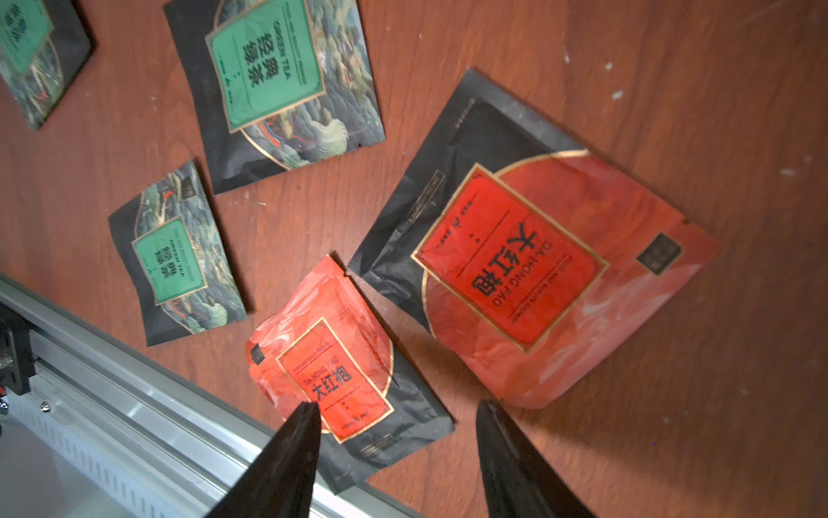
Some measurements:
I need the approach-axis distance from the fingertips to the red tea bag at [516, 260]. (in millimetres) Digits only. 26
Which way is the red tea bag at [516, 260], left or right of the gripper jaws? right
